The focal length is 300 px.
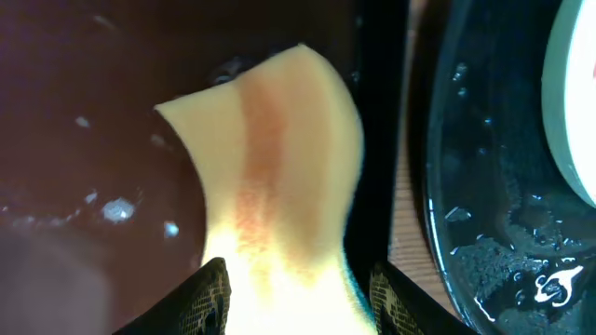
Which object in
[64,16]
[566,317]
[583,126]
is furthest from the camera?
[566,317]

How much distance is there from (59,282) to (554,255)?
26.7 centimetres

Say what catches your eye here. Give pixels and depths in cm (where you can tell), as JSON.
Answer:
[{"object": "yellow sponge", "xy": [278, 177]}, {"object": "black tray", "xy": [484, 205], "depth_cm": 16.8}]

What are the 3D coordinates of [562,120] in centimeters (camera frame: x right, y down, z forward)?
(13.2, -2.4, 15.1)

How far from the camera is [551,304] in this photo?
19.1cm

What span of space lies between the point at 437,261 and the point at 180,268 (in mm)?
125

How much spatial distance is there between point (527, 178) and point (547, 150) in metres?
0.019

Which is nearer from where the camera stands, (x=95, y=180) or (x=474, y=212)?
(x=95, y=180)

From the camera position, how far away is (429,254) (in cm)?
17.0

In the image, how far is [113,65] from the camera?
0.120 metres

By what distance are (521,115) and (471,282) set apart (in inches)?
3.86

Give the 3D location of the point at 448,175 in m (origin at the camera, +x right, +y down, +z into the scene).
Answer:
(0.078, 0.004, 0.160)

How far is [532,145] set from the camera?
16.7 centimetres

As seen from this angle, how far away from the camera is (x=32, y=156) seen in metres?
0.119

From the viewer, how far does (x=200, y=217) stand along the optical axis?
13.7cm

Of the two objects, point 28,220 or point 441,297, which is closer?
point 28,220

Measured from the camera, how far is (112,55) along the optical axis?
0.119 meters

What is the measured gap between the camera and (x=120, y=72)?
120 millimetres
